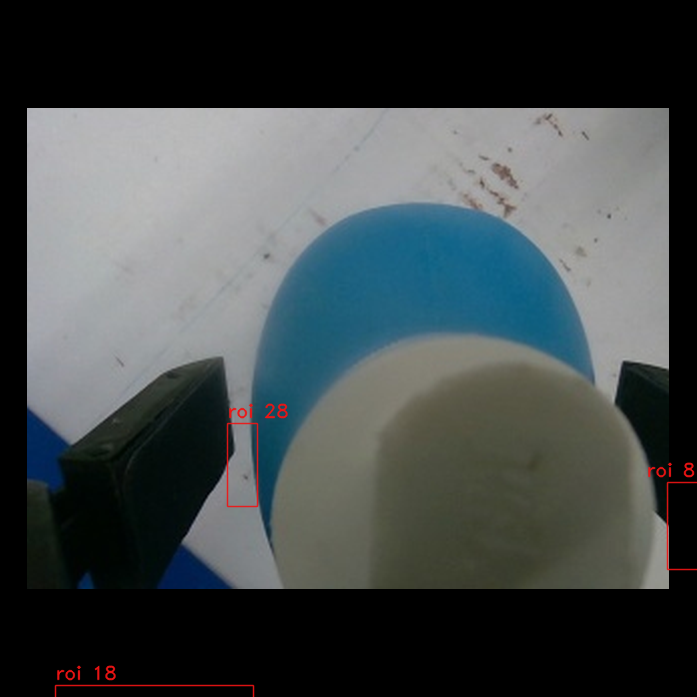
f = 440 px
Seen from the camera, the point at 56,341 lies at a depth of 23cm.
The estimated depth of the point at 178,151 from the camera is 22cm.
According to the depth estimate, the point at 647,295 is 21cm from the camera.
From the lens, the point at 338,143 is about 21cm away.
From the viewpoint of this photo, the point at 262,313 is 23cm away.
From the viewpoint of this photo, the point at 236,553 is 24cm away.
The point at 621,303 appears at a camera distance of 21cm.
